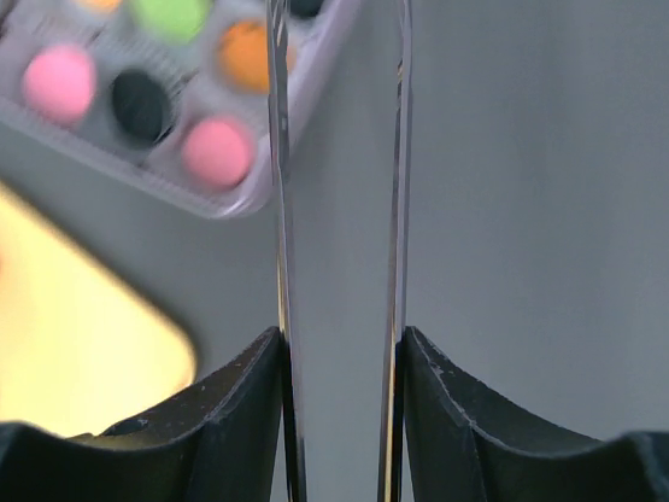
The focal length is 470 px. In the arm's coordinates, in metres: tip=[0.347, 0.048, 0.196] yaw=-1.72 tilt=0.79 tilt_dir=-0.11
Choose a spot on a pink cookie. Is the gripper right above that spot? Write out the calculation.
Pink cookie: pixel (60, 77)
Spot straight below the gripper: (355, 278)
Error right in the image: about -0.188 m
Error up in the image: about 0.129 m
Image right, in the arm's axes = (cos(yaw), sin(yaw)) = (cos(-1.72), sin(-1.72)) = (-0.149, -0.989)
Image up, in the arm's axes = (-sin(yaw), cos(yaw)) = (0.989, -0.149)
Move = error right * image right + error up * image up = -0.188 * (-0.149, -0.989) + 0.129 * (0.989, -0.149) = (0.156, 0.167) m
New position = tip + move = (0.347, 0.048) + (0.156, 0.167) = (0.503, 0.215) m
Length of the move = sqrt(0.156^2 + 0.167^2) = 0.229 m
Lined up (within 0.02 m)? 0.229 >= 0.02, so no
